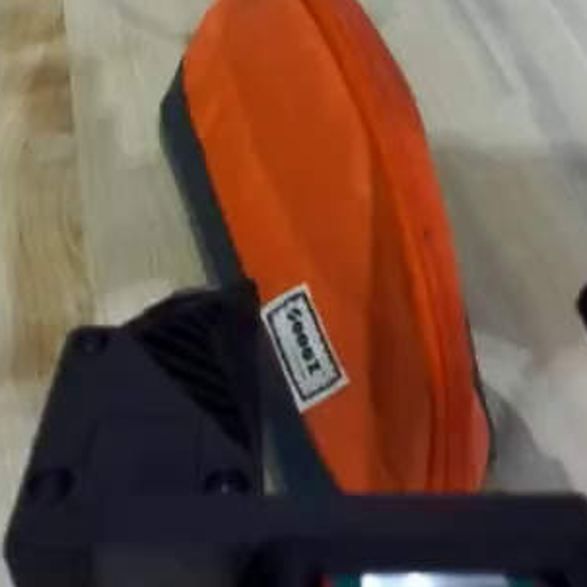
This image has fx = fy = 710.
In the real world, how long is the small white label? 37mm
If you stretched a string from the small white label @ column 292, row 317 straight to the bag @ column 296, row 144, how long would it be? 59mm
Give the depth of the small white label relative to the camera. 235mm
